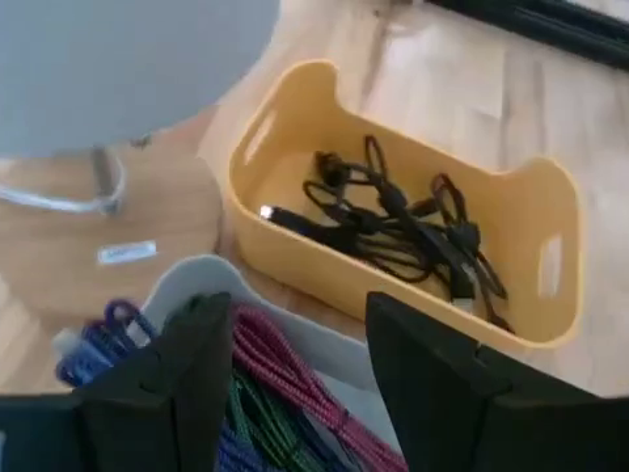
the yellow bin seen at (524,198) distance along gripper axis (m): 0.193
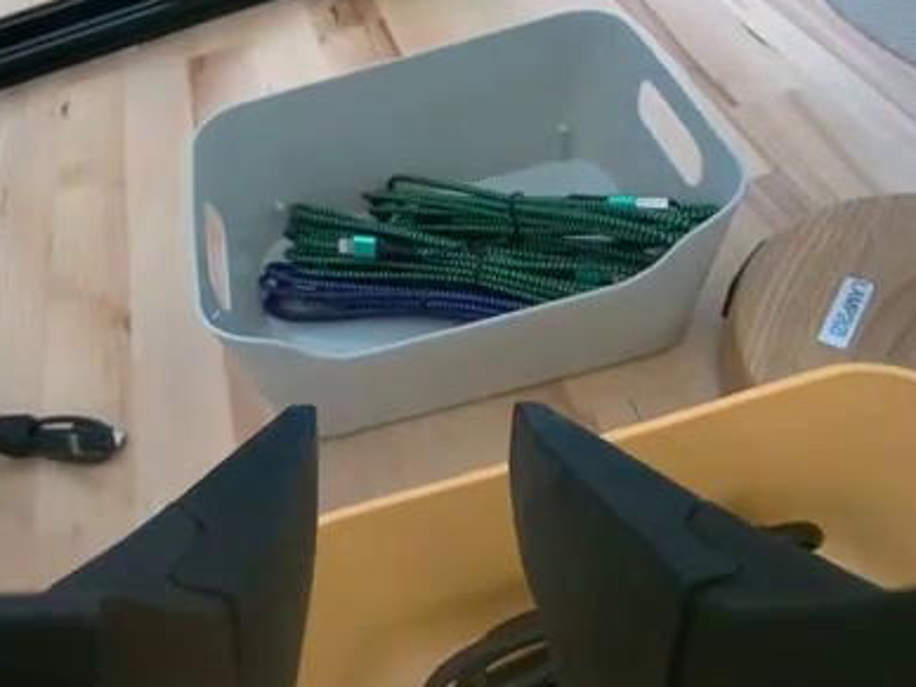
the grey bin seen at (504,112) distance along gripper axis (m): 0.274
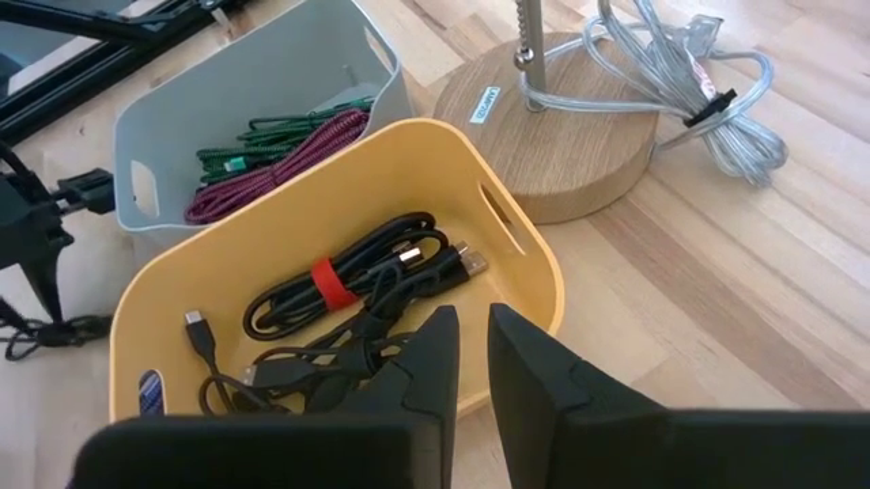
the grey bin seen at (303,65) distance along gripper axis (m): 0.285
